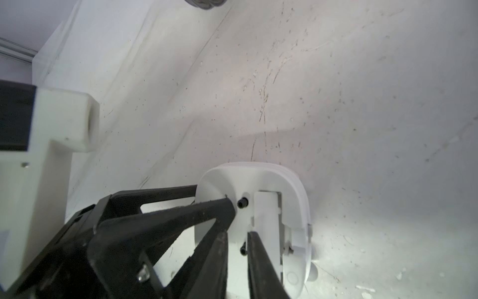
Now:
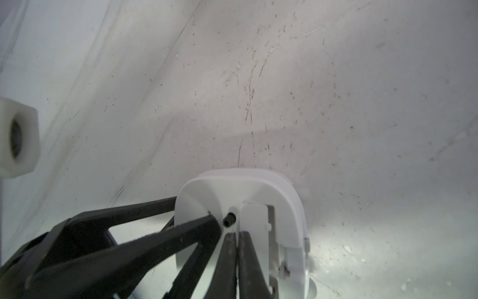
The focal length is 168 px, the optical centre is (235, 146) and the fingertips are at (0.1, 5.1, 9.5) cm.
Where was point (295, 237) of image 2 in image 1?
[299, 219]
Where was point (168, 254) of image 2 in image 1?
[193, 223]
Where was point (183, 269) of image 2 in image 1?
[203, 240]
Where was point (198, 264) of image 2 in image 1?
[216, 237]
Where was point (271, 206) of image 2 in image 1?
[280, 192]
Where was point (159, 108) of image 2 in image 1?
[184, 108]
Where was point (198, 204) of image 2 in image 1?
[216, 190]
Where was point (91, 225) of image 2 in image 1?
[128, 201]
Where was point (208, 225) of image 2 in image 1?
[225, 204]
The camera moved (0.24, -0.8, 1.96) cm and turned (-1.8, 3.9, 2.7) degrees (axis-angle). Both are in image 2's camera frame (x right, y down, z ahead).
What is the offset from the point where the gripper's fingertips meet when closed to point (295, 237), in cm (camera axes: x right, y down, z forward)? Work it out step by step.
Match in image 1: (299, 219)
Lens distortion: small
Without the rotation = (299, 219) rotated by (1.8, -3.9, -2.7) degrees = (289, 208)
Parallax in y = 208 - 237 = -29 px
Pixels from centre = 208 - 146 = 62 px
Depth = (focal length * move down - pixels from centre * move ahead) / parallax = (168 * (-0.8) - 62 * 1.96) / (-29) = (-134.4 - 121.52) / (-29) = -255.92 / (-29) = 8.8 cm
Right of the camera ≈ 3.2 cm
Down from the camera ≈ 4.5 cm
Offset = (right, down, depth) - fingertips = (3.2, 4.5, 8.8) - (0.1, 5.1, 9.5) = (3.1, -0.6, -0.7) cm
If I closed now, would that point be between the fingertips? maybe
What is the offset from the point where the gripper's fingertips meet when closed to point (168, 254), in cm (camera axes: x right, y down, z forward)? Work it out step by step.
Match in image 1: (193, 223)
Lens distortion: small
Without the rotation = (193, 223) rotated by (1.8, -3.9, -2.7) degrees = (185, 220)
Parallax in y = 220 - 254 = -34 px
Pixels from centre = 220 - 146 = 74 px
Depth = (focal length * move down - pixels from centre * move ahead) / parallax = (168 * (-0.8) - 74 * 1.96) / (-34) = (-134.4 - 145.04) / (-34) = -279.44 / (-34) = 8.2 cm
Right of the camera ≈ -3.3 cm
Down from the camera ≈ 5.0 cm
Offset = (right, down, depth) - fingertips = (-3.3, 5.0, 8.2) - (0.1, 5.1, 9.5) = (-3.4, -0.1, -1.3) cm
If I closed now, would that point be between the fingertips? maybe
